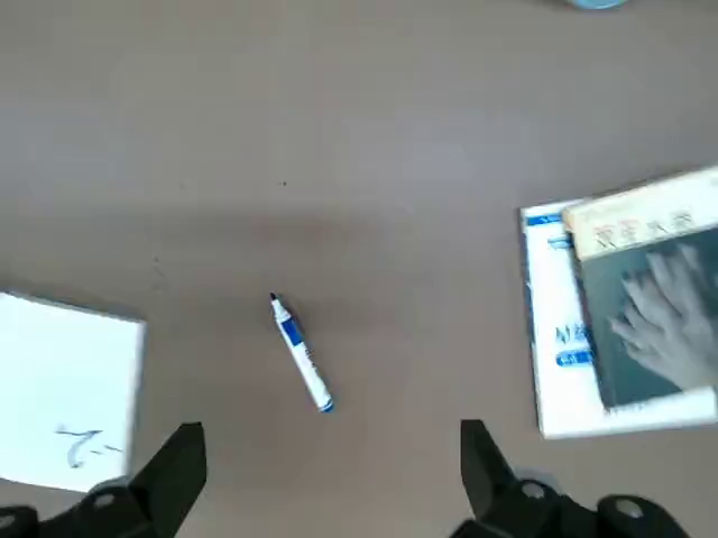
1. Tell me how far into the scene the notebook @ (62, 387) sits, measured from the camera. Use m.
0.461 metres
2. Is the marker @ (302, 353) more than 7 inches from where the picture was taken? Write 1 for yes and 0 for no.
1
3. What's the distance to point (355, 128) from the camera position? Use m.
0.416 metres
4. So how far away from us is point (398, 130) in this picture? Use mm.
415 millimetres
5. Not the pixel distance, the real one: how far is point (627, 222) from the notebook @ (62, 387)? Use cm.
59.4 centimetres
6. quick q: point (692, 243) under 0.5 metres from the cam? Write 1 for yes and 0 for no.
1
